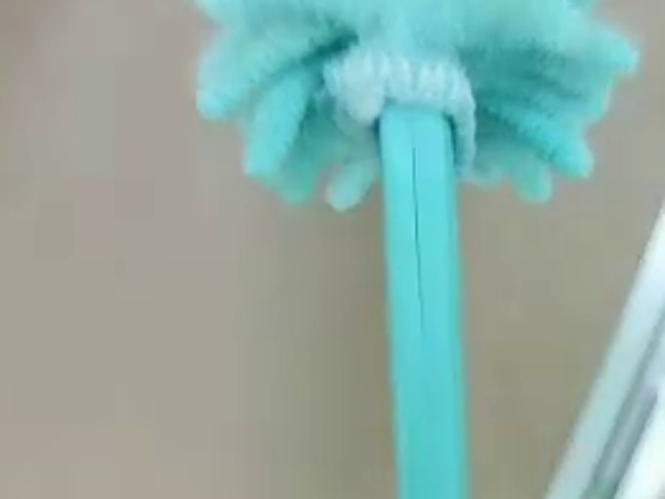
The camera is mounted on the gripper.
Compute the depth of the surface at (485, 446) in camera coordinates. 45.1 centimetres
How far is the surface at (16, 238) from me, looking through this camera? 44.2 centimetres
What is the depth value of the surface at (235, 388)? 45.0 centimetres
Relative to the camera, is the surface at (602, 403) farther off than the surface at (16, 207)? Write 1 for yes and 0 for no. 1
What's the distance from my viewpoint to the surface at (594, 141)? 43.0 centimetres
Give the depth of the surface at (36, 278) relative to the camera. 44.4 centimetres
